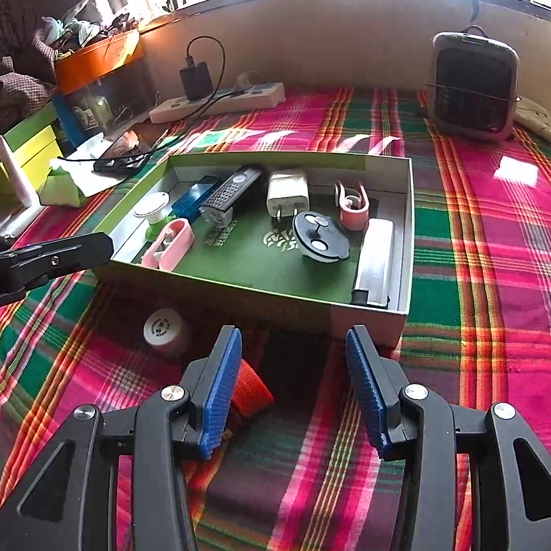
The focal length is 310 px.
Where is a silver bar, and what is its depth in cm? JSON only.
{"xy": [375, 262], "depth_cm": 19.1}
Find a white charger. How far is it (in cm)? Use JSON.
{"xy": [287, 192], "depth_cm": 23.7}
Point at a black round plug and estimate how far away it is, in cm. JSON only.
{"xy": [319, 237], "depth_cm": 20.0}
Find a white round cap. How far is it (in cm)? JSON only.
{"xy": [166, 328], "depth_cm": 16.8}
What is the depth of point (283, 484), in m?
0.117
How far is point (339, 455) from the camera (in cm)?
12.5
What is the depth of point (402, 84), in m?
0.464
